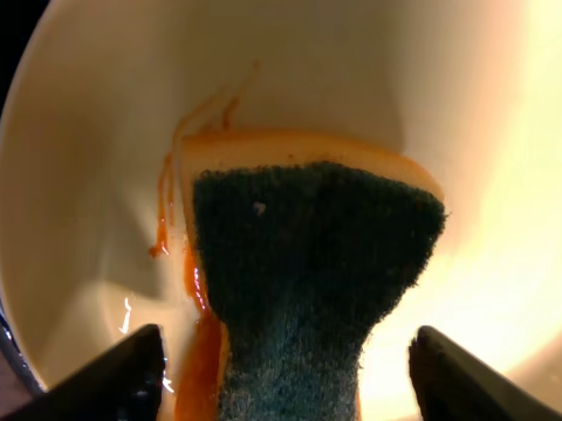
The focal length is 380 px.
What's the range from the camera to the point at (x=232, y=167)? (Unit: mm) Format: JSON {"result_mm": 67}
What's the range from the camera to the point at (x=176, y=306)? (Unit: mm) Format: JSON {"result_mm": 108}
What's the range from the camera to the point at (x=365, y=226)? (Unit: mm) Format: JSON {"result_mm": 71}
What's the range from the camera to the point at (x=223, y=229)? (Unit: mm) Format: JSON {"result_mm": 66}
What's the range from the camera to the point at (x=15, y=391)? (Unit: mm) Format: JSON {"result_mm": 119}
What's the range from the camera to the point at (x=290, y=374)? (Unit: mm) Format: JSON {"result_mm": 80}
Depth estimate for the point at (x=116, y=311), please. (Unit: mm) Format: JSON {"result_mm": 104}
